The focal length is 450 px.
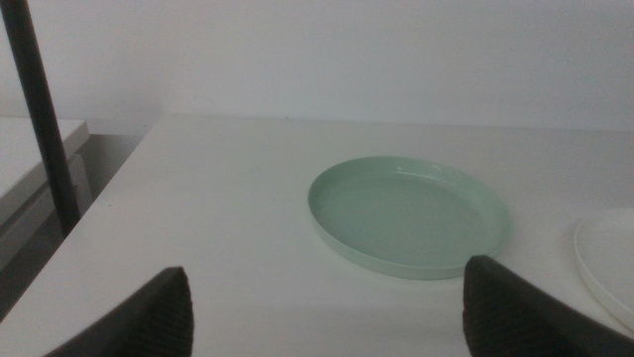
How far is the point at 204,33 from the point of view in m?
0.568

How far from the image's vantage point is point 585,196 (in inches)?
18.72

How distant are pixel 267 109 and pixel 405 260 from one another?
0.329 metres

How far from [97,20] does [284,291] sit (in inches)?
17.20

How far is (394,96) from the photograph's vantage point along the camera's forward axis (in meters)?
0.612

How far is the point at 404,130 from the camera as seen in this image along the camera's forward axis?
61.9 cm

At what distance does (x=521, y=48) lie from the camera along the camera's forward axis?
58.1 cm

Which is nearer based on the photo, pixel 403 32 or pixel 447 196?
pixel 447 196

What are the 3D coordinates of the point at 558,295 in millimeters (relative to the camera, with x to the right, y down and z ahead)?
(183, 88, 342)

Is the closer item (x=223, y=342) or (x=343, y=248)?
(x=223, y=342)

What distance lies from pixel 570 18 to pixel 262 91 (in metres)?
0.401

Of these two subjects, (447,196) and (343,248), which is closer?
(343,248)

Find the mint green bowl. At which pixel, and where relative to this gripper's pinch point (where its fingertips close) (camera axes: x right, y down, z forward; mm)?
(409, 213), offset (85, 2, 310)

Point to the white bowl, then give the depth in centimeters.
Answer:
(609,263), 37.7 centimeters

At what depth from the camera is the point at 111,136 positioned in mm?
640

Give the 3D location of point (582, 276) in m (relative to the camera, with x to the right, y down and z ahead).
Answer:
(0.210, 0.077, 0.355)

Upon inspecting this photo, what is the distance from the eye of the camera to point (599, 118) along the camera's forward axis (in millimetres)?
630

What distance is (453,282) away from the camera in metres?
0.352

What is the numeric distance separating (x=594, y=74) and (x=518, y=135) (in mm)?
122

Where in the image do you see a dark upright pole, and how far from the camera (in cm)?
(42, 109), 37.0 cm
